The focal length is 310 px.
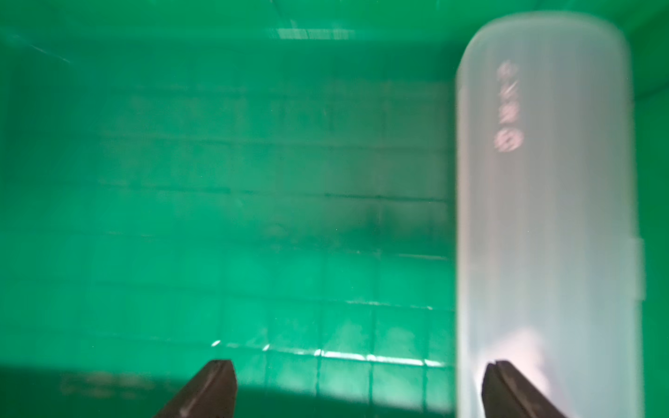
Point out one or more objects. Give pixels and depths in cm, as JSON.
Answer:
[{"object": "pencil case", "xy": [546, 212], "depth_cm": 13.6}, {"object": "storage box", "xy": [174, 18], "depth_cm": 17.5}]

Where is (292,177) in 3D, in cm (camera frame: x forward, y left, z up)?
(17.6, 2.2, 1.6)

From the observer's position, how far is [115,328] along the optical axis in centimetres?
19.1

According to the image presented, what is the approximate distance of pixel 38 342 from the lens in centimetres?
19.9

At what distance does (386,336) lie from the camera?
6.43 inches

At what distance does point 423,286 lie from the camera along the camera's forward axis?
0.528ft

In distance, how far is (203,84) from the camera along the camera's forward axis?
0.19 meters

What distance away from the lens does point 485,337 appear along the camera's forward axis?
138 mm

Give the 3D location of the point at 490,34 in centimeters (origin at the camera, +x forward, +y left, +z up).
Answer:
(14.3, -7.6, 7.9)

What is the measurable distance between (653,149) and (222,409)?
185mm

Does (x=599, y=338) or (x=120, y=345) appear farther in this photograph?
(x=120, y=345)

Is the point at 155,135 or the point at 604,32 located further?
the point at 155,135

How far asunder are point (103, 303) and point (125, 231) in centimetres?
3.9

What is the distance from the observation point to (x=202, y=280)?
0.18 meters

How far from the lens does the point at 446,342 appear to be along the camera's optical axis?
0.516 ft

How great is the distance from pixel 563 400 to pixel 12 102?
33.2cm

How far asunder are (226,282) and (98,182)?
0.09 m
